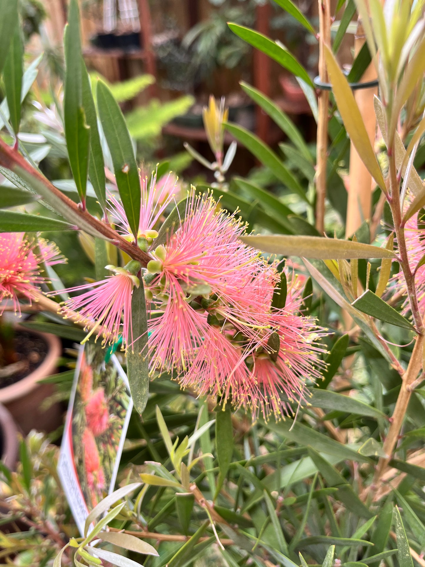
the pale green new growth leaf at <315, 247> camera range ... 208 millimeters.
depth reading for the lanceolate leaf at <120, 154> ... 248 millimeters.
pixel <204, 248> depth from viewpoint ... 250 millimeters.
